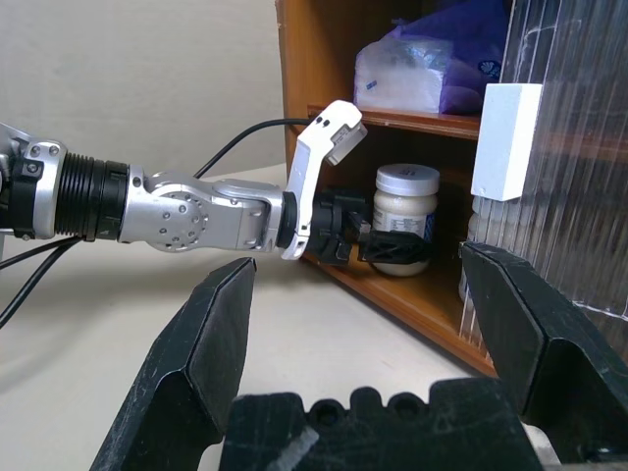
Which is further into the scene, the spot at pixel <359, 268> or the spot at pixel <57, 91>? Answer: the spot at pixel <57, 91>
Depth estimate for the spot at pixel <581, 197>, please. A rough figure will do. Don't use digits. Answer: nineteen centimetres
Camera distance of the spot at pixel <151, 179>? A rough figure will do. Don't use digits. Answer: twenty-six centimetres
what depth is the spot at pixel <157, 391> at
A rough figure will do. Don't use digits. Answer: six centimetres
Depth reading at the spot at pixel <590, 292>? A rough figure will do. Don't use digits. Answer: nineteen centimetres
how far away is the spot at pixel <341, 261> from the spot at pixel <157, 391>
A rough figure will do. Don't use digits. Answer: twenty-six centimetres
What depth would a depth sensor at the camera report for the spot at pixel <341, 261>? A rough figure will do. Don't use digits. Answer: thirty-two centimetres
